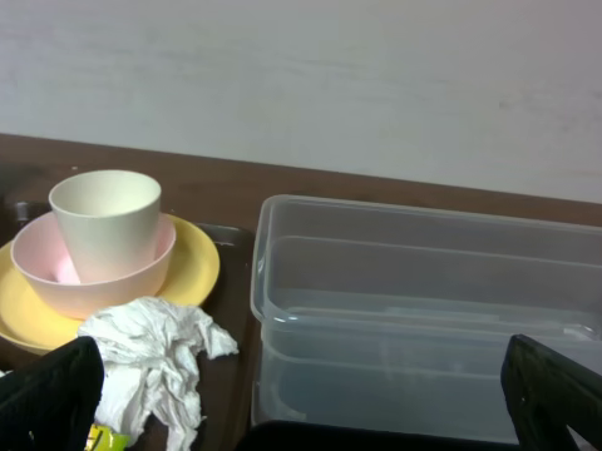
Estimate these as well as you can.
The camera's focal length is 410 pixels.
**Question:** how far is it the small cup at <105, 219> to the pale bowl at <98, 298>
(a) 21 inches (b) 5 inches (c) 10 inches (d) 2 inches
**Answer:** (d)

**Question:** Which one is deeper in the image, the small cup at <105, 219> or the spot at <276, 357>?
(a) the small cup at <105, 219> (b) the spot at <276, 357>
**Answer:** (a)

**Question:** I need to know: is the spot at <282, 409> nearer the camera than the spot at <390, 211> is?
(a) No (b) Yes
**Answer:** (b)

**Question:** The spot at <478, 272> and the spot at <88, 224>: which is further from the camera?
(a) the spot at <88, 224> (b) the spot at <478, 272>
**Answer:** (b)

**Question:** What's the z-distance of the pale bowl at <98, 298> from the camera?
(a) 11 inches (b) 53 inches (c) 116 inches (d) 24 inches
**Answer:** (a)

**Question:** What's the z-distance of the spot at <359, 401> from the camera?
(a) 20 inches (b) 4 inches (c) 44 inches (d) 9 inches
**Answer:** (d)

**Question:** What is the depth value of the spot at <279, 248>?
(a) 27 inches (b) 13 inches (c) 38 inches (d) 18 inches
**Answer:** (b)

